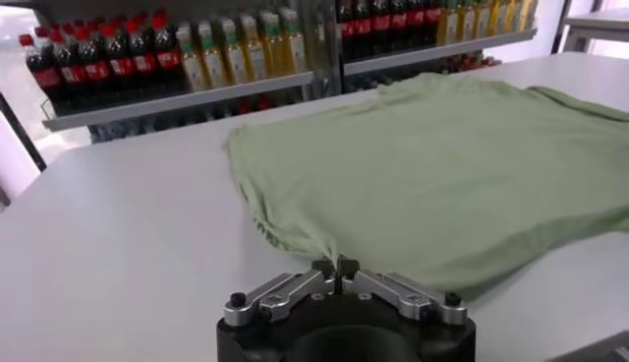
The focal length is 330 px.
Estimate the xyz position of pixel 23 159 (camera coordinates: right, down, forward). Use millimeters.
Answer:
(-1483, -134, 1634)

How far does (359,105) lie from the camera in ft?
1.99

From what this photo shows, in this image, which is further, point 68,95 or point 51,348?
point 68,95

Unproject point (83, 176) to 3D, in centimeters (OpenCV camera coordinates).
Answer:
(-36.3, -1.5, 50.4)

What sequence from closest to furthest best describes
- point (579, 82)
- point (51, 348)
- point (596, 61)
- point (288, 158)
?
point (51, 348) → point (288, 158) → point (579, 82) → point (596, 61)

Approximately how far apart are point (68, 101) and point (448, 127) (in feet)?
3.76

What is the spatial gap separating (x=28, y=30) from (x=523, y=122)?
1.72 m

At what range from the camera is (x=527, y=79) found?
674mm

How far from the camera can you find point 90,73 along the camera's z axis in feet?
3.28

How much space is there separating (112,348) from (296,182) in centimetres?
24.9

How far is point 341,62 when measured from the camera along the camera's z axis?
3.630ft

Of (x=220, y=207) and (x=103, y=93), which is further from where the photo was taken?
(x=103, y=93)

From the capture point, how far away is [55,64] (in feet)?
3.20

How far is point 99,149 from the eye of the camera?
1.935 ft

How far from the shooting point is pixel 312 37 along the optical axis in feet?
3.60

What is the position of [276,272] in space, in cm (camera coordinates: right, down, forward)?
(-3.5, 8.0, 30.1)

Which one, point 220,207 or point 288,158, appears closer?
point 220,207

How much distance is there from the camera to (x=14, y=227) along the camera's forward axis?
1.334ft

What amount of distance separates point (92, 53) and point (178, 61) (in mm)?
243

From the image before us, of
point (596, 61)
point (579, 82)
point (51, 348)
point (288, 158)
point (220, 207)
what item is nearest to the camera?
point (51, 348)

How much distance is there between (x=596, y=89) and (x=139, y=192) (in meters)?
0.80

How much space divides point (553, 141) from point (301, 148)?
1.142 feet

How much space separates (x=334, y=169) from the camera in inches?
16.95
